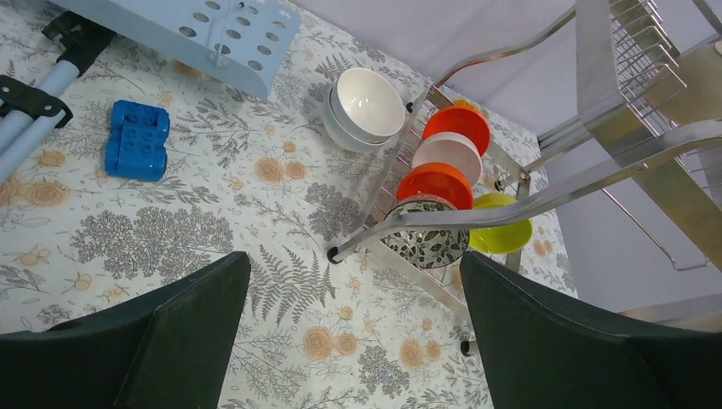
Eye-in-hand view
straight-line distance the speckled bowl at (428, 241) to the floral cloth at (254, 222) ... 24.6 cm.
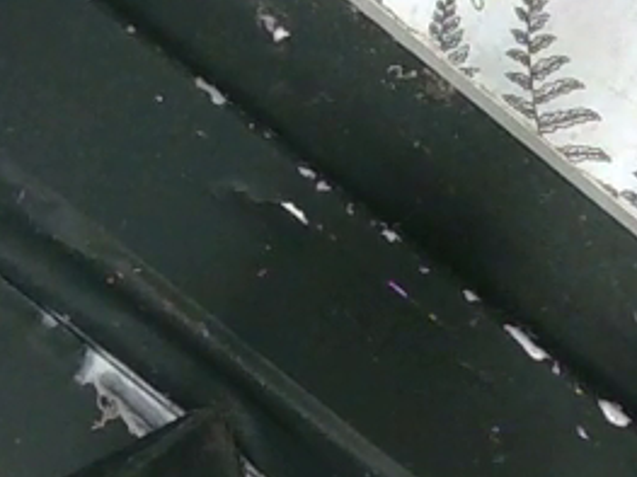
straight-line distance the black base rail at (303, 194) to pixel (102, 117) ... 4.7 cm.
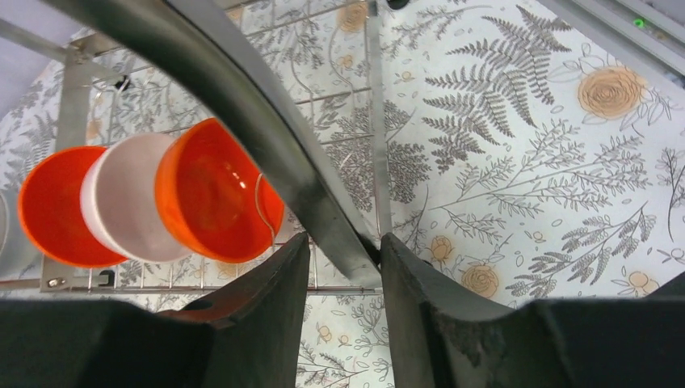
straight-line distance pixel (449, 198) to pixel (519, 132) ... 7.6 cm.
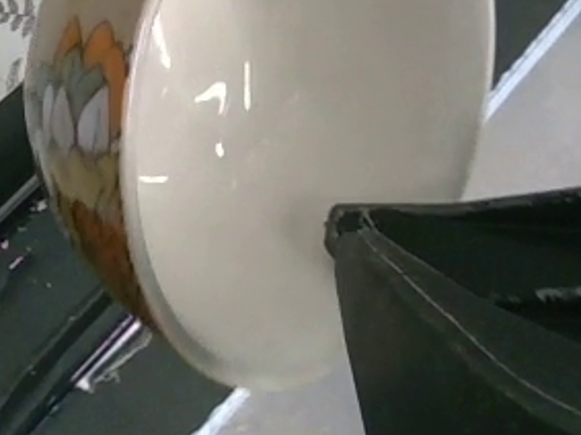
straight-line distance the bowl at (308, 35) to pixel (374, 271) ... 9.5 cm.
